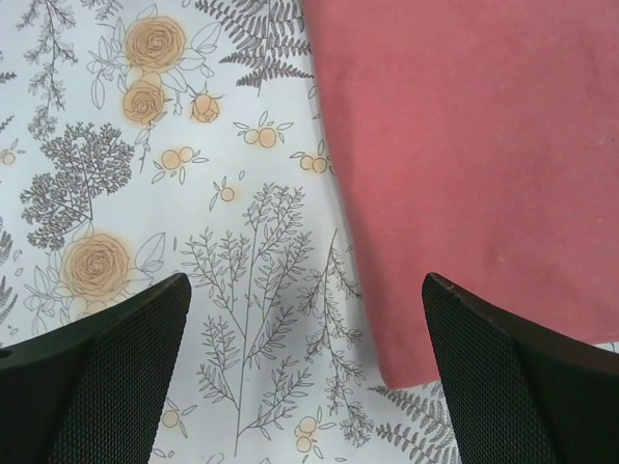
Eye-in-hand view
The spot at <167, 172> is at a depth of 24.9 centimeters.
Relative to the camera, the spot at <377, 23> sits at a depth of 24.1 centimeters.
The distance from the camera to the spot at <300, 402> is 22.8 centimeters.
